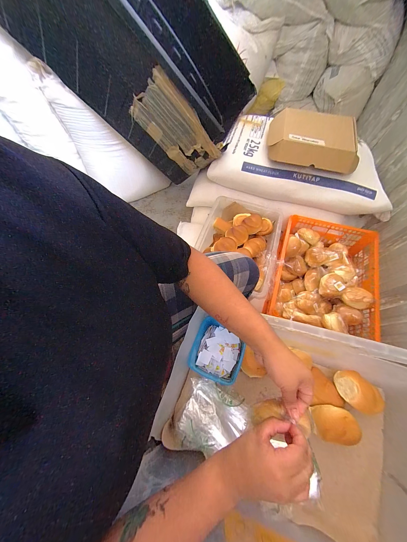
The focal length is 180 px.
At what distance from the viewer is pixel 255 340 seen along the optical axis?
268 mm

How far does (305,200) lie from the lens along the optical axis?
749 millimetres

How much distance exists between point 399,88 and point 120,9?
118.8 centimetres

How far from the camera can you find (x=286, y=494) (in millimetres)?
198

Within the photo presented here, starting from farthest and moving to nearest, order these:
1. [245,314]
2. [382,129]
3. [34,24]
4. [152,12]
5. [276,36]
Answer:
[276,36], [382,129], [152,12], [34,24], [245,314]

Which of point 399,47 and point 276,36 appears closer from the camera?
point 399,47

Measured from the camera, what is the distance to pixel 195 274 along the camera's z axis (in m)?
0.297

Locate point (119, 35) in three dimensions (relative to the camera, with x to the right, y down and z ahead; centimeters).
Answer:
(-22.1, -62.4, 49.4)

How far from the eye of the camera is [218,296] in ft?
0.948

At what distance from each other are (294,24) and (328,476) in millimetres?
1867

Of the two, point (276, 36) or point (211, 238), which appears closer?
point (211, 238)

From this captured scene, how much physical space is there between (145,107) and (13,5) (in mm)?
408

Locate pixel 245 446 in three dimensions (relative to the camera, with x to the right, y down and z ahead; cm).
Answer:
(5.5, 22.9, 23.5)

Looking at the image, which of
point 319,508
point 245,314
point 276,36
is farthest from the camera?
point 276,36

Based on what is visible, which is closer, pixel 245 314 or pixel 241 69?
pixel 245 314

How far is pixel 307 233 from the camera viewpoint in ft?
2.373

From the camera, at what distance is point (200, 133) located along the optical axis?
65.2 centimetres

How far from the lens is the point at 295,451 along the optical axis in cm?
21.8

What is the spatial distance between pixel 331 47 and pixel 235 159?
0.941 metres

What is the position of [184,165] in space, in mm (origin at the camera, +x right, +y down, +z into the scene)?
(-82, -455, 797)

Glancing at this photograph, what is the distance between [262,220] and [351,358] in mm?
536

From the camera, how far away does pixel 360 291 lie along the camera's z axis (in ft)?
1.915

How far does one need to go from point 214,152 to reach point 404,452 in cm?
91.8
